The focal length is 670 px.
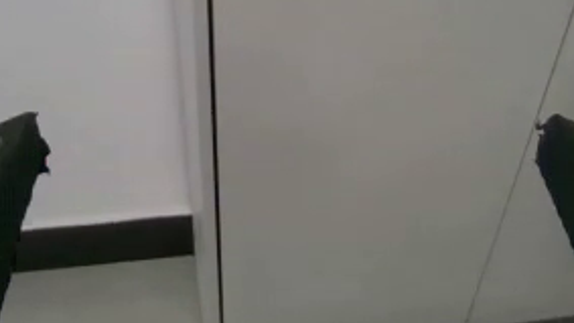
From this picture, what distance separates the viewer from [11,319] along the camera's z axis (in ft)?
2.749

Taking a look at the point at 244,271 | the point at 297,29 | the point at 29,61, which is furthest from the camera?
the point at 29,61

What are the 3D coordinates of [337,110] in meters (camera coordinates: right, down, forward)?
(0.037, -0.039, 0.510)

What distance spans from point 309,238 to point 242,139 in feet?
0.430

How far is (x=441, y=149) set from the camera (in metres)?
0.560

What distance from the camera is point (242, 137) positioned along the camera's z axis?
50.3 cm

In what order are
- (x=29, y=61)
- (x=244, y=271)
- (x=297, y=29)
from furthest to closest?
(x=29, y=61)
(x=244, y=271)
(x=297, y=29)

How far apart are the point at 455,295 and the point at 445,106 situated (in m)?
0.245

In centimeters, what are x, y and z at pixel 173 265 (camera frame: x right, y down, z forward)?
(-15.9, 14.3, 91.3)

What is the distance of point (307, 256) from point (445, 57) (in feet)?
0.707

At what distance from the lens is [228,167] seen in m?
0.517

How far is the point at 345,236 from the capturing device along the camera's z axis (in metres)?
0.599

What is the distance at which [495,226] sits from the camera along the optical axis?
0.637 metres

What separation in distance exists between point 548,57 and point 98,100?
1.646 feet

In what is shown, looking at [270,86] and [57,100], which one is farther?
[57,100]

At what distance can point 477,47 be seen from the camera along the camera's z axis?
506mm

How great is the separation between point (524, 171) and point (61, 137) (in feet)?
1.732

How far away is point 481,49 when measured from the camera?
0.508 metres

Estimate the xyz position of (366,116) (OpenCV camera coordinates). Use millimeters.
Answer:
(60, -35, 521)

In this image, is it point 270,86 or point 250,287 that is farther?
point 250,287

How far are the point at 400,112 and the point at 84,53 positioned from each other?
1.309 feet

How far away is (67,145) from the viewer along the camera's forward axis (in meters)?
0.812

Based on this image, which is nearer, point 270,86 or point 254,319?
point 270,86
